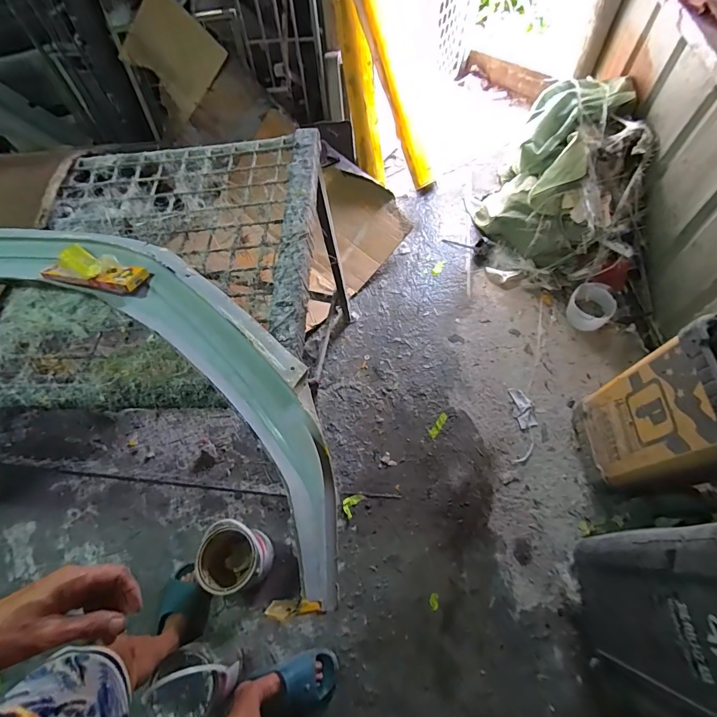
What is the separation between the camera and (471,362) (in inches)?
57.55

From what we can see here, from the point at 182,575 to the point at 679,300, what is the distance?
1.843 metres

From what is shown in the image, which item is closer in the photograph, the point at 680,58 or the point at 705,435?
the point at 705,435

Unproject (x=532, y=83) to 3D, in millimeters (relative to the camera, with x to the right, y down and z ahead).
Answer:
(883, -1390, 1977)

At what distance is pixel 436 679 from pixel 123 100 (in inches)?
89.90

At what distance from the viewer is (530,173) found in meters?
1.530

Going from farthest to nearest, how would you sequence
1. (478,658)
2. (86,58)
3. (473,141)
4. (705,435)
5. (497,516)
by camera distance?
(473,141)
(86,58)
(497,516)
(478,658)
(705,435)

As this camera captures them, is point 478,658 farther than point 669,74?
No

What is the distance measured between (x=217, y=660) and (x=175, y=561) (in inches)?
13.74

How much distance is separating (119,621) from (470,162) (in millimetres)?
2171

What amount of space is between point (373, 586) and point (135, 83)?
6.548 feet

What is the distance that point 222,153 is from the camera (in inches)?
33.88

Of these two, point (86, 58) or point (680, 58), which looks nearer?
point (680, 58)

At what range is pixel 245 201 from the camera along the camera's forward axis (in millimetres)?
781

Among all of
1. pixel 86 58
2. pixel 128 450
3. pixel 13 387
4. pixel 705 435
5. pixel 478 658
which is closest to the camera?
pixel 13 387

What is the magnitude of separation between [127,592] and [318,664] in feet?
3.018

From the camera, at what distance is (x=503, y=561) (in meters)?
1.179

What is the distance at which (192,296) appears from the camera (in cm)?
63.6

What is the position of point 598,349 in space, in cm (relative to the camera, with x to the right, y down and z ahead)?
(89.3, -3.5, 145.0)

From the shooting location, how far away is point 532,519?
1218mm

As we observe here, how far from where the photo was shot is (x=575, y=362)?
1436 mm

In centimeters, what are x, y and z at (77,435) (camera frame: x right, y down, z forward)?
(-100.7, 27.4, 139.7)

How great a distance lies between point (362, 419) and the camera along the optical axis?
138.5 cm
